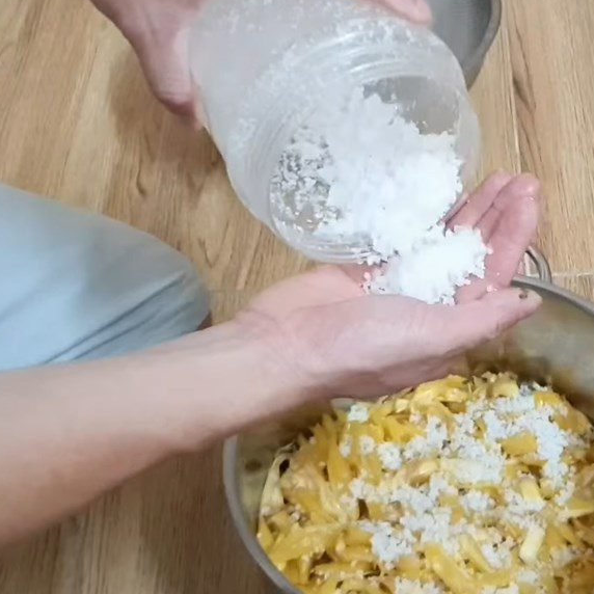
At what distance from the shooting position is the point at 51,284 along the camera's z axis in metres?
0.84

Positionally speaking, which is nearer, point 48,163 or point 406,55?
point 406,55

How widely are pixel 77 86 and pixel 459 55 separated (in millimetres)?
455

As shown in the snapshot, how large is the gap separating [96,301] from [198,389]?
0.33 meters

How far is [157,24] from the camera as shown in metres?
0.63

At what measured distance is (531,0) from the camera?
4.00 ft

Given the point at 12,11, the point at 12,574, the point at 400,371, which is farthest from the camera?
the point at 12,11

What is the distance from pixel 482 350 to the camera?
0.81 m

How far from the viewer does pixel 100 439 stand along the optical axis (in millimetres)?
511

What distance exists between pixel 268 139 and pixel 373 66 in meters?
0.08

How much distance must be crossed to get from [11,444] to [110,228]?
1.40 feet

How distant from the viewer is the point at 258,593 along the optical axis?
83 centimetres

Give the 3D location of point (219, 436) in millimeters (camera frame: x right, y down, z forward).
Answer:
(-42, 75, 555)

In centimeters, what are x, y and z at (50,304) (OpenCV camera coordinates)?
(-20, 1, 83)

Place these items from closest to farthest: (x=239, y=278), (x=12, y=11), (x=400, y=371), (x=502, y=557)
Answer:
(x=400, y=371) < (x=502, y=557) < (x=239, y=278) < (x=12, y=11)

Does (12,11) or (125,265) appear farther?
(12,11)

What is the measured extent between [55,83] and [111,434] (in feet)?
2.64

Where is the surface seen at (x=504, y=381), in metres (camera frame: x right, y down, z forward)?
(0.17, 0.07, 0.81)

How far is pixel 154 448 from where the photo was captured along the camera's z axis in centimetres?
53

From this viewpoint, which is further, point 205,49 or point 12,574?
point 12,574

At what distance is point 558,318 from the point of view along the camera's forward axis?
0.75m

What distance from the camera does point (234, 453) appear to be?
0.68m

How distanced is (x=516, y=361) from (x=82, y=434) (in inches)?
16.5
